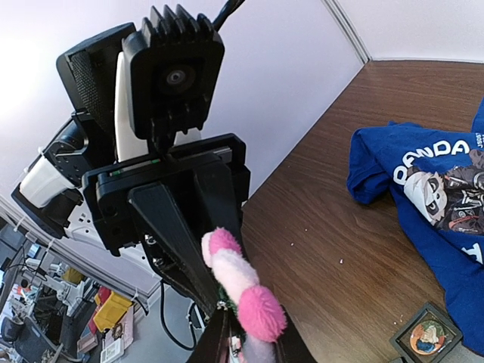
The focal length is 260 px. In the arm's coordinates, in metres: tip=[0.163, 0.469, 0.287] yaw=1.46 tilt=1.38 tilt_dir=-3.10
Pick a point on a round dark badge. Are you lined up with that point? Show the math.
Round dark badge: at (427, 338)
Spot straight below the gripper: (395, 360)
Error right in the picture ~ 0.046 m
Error up in the picture ~ 0.011 m
Picture right, in the arm's axes = (cos(yaw), sin(yaw)) = (cos(1.46), sin(1.46)) = (0.111, 0.994)
Picture up, in the arm's axes = (-sin(yaw), cos(yaw)) = (-0.994, 0.111)
Move = error right * picture right + error up * picture up = 0.046 * (0.111, 0.994) + 0.011 * (-0.994, 0.111) = (-0.006, 0.047) m
Target = tip + move = (0.163, 0.469) + (-0.006, 0.047) = (0.157, 0.516) m
Distance to move = sqrt((-0.006)**2 + 0.047**2) = 0.047 m
Lined up (within 0.02 m)? 0.047 >= 0.02, so no
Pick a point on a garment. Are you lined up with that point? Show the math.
Garment: at (431, 169)
Spot straight below the gripper: (395, 360)
Error right in the picture ~ 0.153 m
Error up in the picture ~ 0.206 m
Picture right, in the arm's axes = (cos(yaw), sin(yaw)) = (cos(1.46), sin(1.46)) = (0.111, 0.994)
Picture up, in the arm's axes = (-sin(yaw), cos(yaw)) = (-0.994, 0.111)
Move = error right * picture right + error up * picture up = 0.153 * (0.111, 0.994) + 0.206 * (-0.994, 0.111) = (-0.188, 0.175) m
Target = tip + move = (0.163, 0.469) + (-0.188, 0.175) = (-0.025, 0.644) m
Distance to move = sqrt((-0.188)**2 + 0.175**2) = 0.257 m
Lined up (within 0.02 m)? 0.257 >= 0.02, so no
